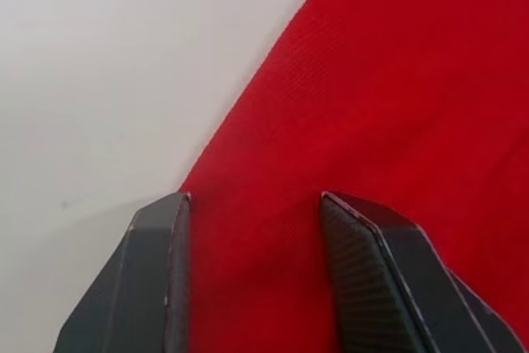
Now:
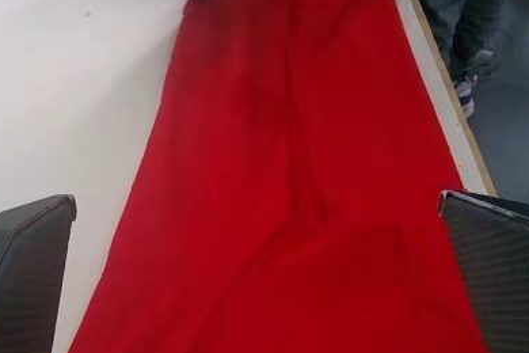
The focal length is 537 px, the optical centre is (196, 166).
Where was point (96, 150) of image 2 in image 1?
out of view
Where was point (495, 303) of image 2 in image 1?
on the gripper
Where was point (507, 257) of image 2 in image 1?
on the gripper
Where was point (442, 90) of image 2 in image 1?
out of view
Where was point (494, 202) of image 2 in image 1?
on the gripper
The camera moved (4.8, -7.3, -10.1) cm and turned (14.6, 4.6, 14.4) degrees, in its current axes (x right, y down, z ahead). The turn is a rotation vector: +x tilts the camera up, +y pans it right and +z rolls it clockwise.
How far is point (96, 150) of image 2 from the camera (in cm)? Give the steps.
Match in image 1: out of view, so can't triangulate
Estimated depth ≈ 31.7 cm
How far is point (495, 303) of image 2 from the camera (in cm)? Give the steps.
Match in image 1: it moves with the camera, so can't triangulate
Estimated depth ≈ 8.2 cm
